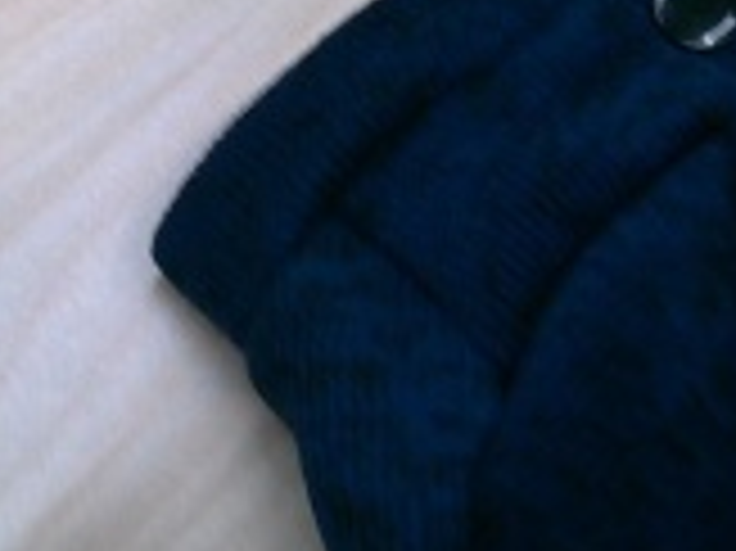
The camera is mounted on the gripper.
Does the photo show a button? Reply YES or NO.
YES
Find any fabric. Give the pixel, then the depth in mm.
(629,408), 107 millimeters
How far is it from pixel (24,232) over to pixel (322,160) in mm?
48 millimeters
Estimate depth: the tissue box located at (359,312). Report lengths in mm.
not visible
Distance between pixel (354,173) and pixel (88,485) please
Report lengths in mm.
56 millimeters
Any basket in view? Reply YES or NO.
NO
